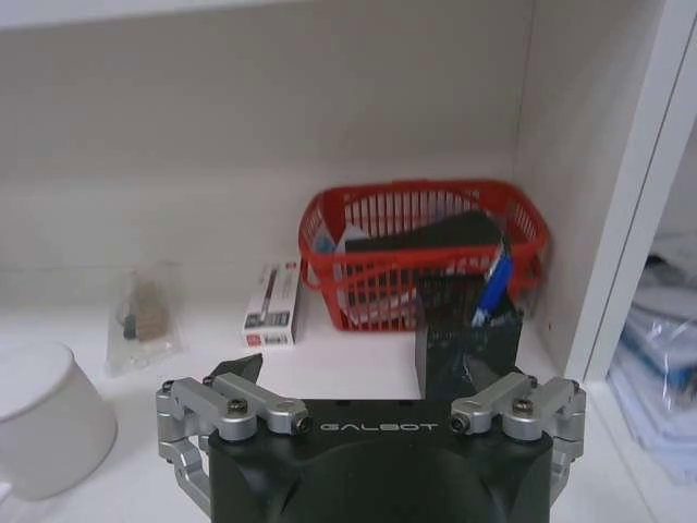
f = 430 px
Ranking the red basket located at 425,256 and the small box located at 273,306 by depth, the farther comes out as the small box.
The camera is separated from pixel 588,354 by thirty-eight centimetres.
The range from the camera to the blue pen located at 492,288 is thirty-six centimetres.
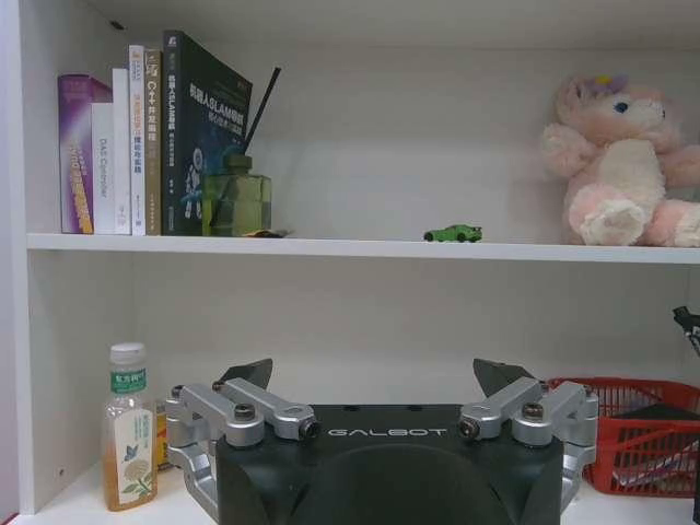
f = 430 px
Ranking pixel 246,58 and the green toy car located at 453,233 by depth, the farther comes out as pixel 246,58.
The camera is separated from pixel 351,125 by seventy-three centimetres.
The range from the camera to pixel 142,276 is seventy-five centimetres.
